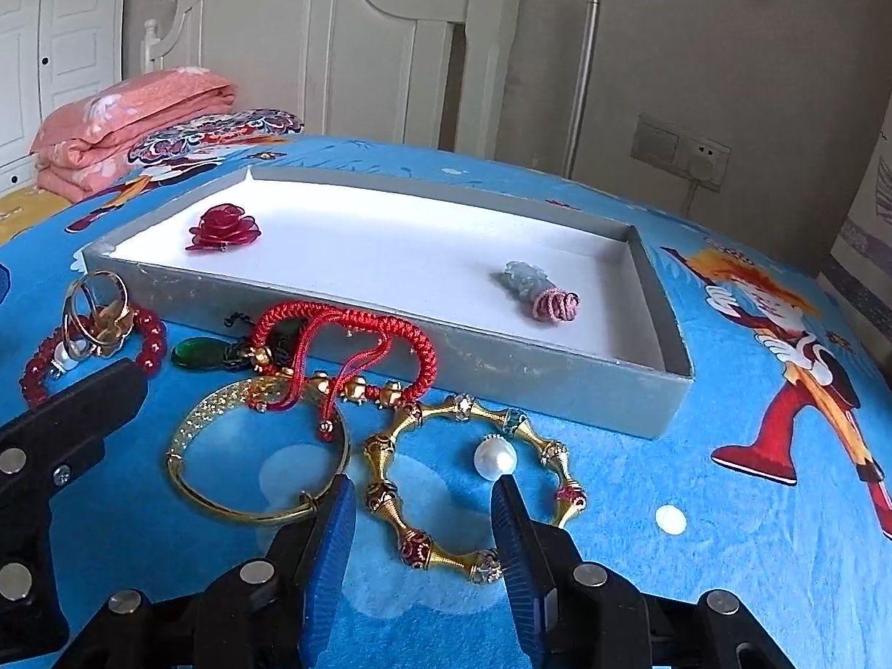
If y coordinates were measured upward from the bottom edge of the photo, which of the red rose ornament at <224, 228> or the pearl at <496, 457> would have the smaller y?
The pearl
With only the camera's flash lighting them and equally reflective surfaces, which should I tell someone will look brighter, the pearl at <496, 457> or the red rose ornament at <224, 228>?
The pearl
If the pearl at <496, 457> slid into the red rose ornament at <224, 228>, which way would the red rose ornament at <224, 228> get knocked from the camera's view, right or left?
Left
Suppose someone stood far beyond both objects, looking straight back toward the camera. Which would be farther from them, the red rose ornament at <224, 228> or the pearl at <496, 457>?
The pearl
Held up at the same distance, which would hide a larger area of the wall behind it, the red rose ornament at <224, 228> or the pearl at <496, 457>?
The red rose ornament
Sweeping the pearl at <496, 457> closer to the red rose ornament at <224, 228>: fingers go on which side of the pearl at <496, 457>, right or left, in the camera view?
Right
